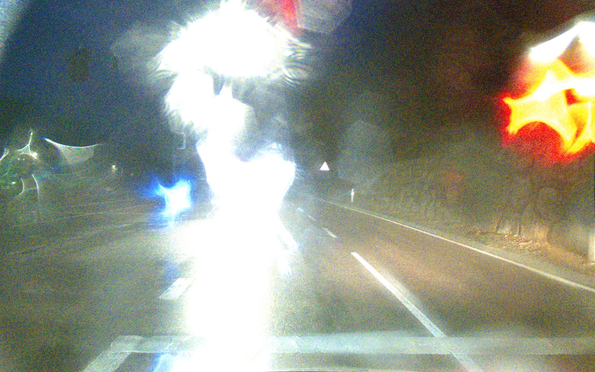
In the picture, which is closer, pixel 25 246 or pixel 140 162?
pixel 25 246

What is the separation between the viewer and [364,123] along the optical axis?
147ft

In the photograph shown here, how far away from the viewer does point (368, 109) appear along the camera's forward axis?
40365 mm

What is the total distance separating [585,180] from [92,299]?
9.32m

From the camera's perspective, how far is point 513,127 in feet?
75.4

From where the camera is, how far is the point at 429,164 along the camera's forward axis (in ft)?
66.4

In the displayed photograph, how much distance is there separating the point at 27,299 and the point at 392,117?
34.6m

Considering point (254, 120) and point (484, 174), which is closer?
point (484, 174)

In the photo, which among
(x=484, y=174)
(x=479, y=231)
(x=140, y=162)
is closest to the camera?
(x=479, y=231)

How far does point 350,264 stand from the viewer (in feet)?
31.3

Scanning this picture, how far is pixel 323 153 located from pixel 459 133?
2036cm

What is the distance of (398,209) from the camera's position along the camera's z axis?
23.2 meters

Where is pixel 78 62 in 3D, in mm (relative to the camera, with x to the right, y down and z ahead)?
(-9007, -4618, 20128)

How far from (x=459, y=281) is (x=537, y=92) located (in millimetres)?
15445

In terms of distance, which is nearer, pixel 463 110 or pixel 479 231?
pixel 479 231

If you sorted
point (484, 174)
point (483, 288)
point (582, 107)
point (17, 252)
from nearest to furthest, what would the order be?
point (483, 288) < point (582, 107) < point (17, 252) < point (484, 174)

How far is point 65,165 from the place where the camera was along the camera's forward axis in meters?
40.1

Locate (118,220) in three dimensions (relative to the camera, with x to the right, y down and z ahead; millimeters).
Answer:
(-7160, 1402, 19467)

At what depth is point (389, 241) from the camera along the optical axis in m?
12.9

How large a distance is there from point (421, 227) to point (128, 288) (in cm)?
1189

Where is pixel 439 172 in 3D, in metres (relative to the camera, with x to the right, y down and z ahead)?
(5.25, -0.37, 19.21)

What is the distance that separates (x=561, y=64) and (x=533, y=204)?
371cm

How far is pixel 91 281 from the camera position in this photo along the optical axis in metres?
7.77
